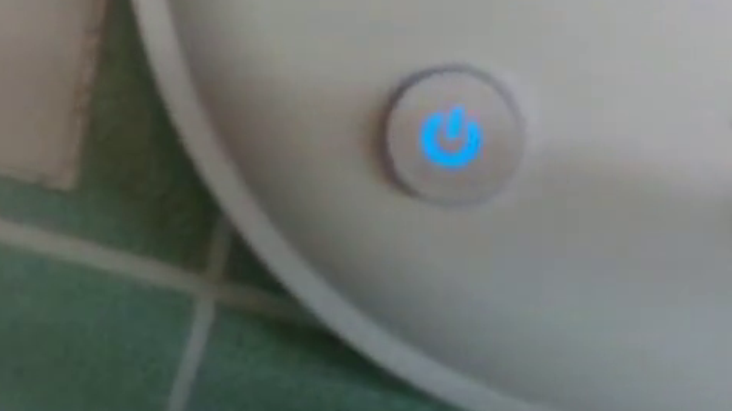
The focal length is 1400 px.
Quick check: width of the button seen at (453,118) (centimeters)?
1.5 cm

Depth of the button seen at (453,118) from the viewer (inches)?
6.1 in

